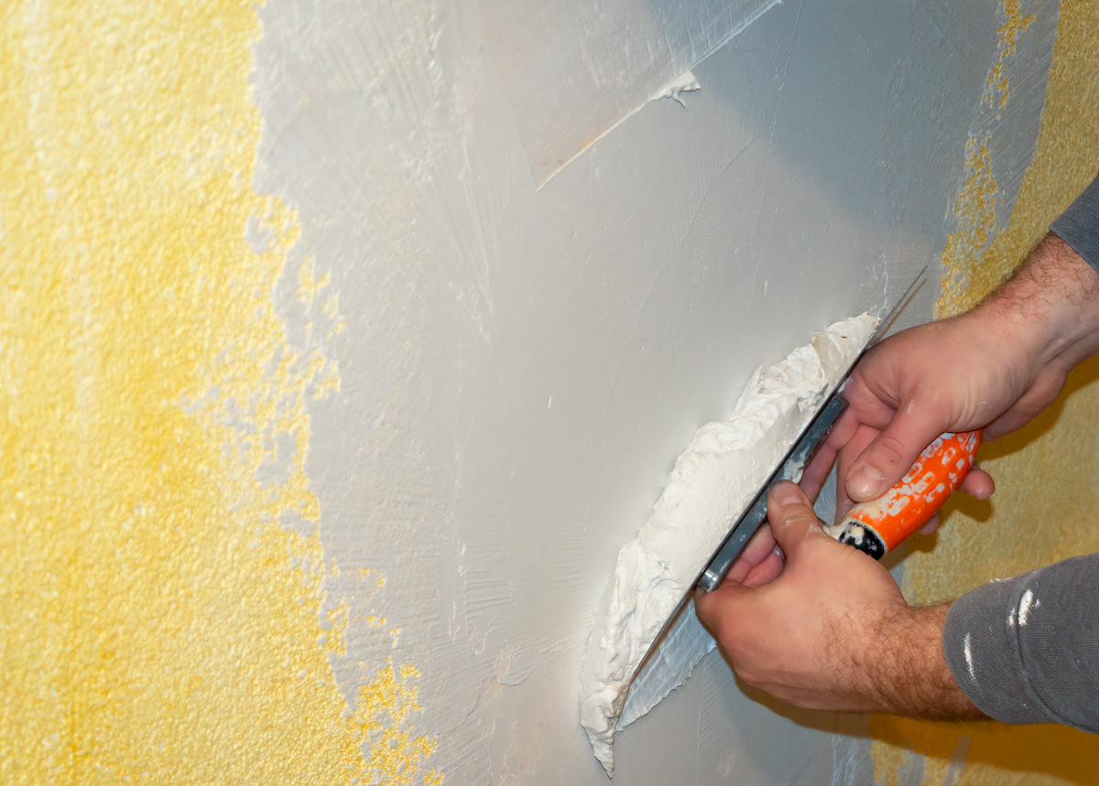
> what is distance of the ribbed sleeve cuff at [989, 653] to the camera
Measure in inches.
23.0 inches
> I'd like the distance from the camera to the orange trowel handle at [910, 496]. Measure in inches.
28.8 inches
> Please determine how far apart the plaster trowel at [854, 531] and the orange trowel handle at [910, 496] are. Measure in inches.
2.2 inches
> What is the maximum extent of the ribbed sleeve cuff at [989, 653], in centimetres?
8.0 centimetres
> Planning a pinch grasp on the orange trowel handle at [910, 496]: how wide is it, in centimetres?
3.5 centimetres
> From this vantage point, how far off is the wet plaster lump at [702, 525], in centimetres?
63.2 centimetres
